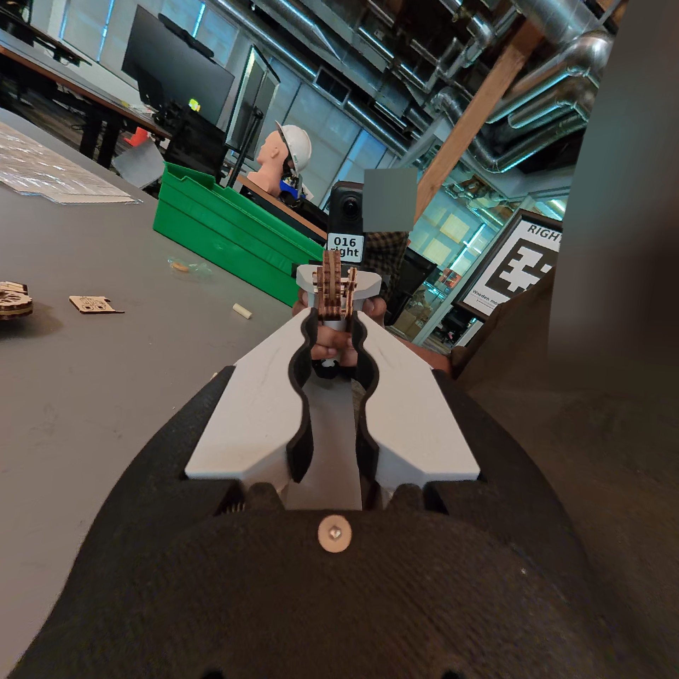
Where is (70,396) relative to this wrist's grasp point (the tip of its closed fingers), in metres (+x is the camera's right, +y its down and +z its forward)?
(-0.164, 0.049, 0.021)

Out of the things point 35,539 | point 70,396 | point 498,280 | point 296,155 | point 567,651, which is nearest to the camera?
point 567,651

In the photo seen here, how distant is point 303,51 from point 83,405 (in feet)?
22.270

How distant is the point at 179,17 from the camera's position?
491.8cm

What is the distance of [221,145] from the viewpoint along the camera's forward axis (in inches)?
108.39

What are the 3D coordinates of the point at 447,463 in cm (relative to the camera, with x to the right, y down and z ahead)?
(2.5, 2.9, 6.6)

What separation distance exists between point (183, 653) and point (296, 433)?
0.040m

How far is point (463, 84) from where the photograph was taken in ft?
10.249

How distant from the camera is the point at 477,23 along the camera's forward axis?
2097 mm

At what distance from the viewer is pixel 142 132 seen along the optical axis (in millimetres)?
3812

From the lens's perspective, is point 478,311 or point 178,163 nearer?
point 478,311

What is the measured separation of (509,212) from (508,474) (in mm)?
5484

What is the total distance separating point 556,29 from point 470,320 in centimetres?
291.9

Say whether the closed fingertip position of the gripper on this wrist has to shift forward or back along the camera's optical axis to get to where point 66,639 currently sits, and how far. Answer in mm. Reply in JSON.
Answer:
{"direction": "back", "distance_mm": 111}

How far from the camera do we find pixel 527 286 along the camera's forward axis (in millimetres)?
748

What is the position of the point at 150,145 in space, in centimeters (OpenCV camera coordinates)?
(-167.9, -172.6, 253.1)

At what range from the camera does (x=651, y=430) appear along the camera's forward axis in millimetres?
155

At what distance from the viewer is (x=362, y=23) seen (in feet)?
11.173

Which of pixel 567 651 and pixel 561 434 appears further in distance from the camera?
pixel 561 434

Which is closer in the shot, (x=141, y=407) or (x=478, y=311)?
(x=141, y=407)

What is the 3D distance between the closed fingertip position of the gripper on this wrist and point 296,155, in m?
1.713

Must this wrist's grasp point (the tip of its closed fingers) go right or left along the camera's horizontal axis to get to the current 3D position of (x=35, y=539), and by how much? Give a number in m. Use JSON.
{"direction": "left", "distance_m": 0.126}

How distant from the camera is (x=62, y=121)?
323.7cm

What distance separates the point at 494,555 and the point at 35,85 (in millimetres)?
2796

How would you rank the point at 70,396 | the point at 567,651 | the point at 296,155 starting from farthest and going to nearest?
the point at 296,155 > the point at 70,396 > the point at 567,651

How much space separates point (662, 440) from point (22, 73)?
279.9 cm

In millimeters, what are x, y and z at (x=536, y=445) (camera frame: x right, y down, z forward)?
(139, 74, 200)
